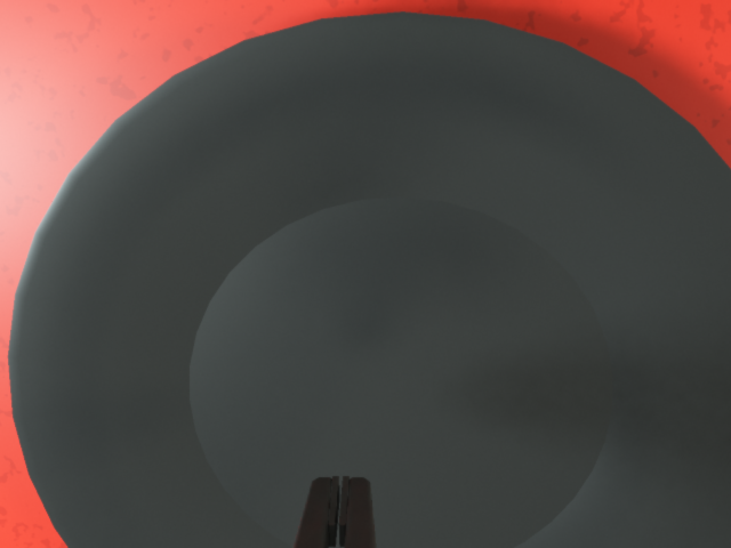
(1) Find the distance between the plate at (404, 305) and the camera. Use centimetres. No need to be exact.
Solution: Roughly 20 cm
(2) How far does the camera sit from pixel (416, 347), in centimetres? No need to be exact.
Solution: Roughly 21 cm
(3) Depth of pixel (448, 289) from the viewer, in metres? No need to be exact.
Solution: Roughly 0.20 m
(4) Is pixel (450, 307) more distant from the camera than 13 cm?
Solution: Yes
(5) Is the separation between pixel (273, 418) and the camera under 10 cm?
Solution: No
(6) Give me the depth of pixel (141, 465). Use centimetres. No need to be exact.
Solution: Roughly 22 cm
